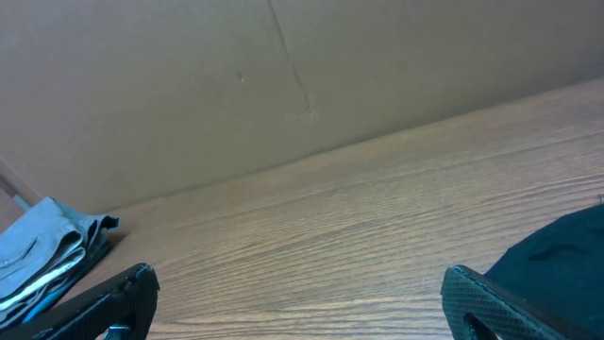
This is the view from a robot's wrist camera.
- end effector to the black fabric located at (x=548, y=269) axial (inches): 4.8
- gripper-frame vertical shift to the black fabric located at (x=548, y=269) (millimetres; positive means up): -108
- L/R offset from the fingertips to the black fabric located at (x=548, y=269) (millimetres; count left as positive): -205
